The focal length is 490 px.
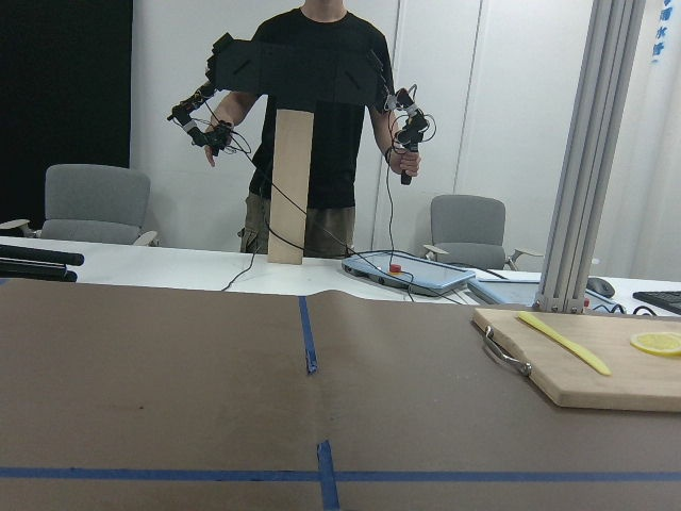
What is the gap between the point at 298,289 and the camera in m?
1.11

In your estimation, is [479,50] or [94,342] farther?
[479,50]

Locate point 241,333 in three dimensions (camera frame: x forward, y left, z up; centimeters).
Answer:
(56.7, 11.5, -8.6)

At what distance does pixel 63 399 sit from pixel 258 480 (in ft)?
0.61

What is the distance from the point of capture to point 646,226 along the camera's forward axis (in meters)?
2.50

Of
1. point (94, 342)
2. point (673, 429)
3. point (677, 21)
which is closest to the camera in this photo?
point (673, 429)

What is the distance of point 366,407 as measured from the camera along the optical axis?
433 millimetres

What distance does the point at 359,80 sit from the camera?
1.24 metres

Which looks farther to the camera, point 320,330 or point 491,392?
point 320,330

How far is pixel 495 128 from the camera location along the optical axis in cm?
265.1

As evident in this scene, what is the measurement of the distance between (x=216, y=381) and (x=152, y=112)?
2.22 metres

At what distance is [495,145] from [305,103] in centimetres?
172.2

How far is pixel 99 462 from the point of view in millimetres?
330

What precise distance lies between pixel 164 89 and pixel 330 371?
2.22m

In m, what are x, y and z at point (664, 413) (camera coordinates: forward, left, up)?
(0.476, -0.313, -0.150)

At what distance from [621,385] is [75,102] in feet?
7.91

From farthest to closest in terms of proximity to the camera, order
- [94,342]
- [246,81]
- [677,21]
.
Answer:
[677,21], [246,81], [94,342]

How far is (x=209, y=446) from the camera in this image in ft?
1.17

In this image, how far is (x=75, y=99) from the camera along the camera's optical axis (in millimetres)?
2209

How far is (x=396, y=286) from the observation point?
1176mm

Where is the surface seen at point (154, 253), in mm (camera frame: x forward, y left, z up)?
(1282, 482, 11)

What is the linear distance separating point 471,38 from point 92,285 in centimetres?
240.0

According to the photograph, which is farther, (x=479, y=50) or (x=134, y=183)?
(x=479, y=50)
